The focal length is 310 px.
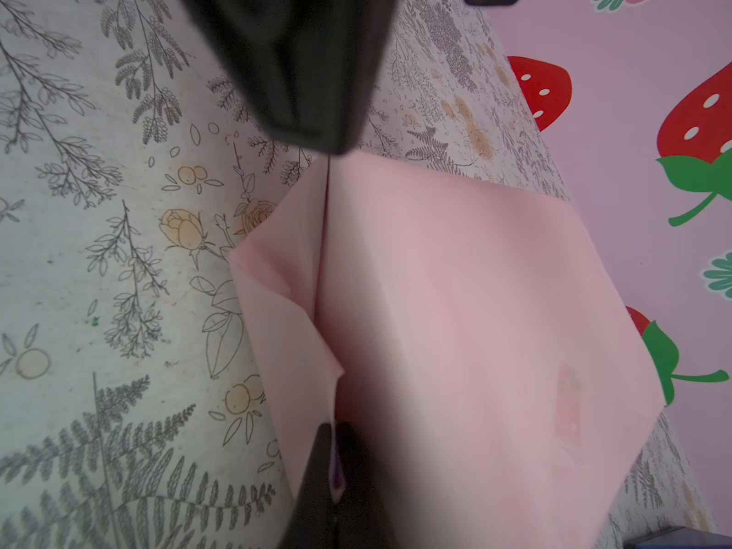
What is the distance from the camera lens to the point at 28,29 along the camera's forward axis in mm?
111

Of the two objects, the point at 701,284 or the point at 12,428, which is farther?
the point at 701,284

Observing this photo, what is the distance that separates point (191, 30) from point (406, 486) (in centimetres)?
22.3

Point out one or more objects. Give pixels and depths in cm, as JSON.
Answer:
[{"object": "paper", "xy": [471, 333], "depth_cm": 9.1}]

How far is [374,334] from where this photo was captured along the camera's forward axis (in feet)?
0.25

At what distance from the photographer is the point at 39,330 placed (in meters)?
0.09

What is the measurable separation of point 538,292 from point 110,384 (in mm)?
162

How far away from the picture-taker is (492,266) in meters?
0.11

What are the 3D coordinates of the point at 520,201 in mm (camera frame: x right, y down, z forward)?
(76, -34, 161)

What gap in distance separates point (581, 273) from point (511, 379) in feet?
0.35

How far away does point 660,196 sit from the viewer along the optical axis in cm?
47.8

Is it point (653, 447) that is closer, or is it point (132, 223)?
point (132, 223)

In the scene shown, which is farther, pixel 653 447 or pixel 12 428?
pixel 653 447

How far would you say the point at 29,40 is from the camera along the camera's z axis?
0.11m

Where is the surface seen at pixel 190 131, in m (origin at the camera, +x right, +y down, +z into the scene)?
(-0.088, -0.066, 0.143)

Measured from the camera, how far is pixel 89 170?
0.11 metres

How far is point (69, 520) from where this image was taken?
0.08 metres

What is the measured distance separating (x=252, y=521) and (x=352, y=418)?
0.07m
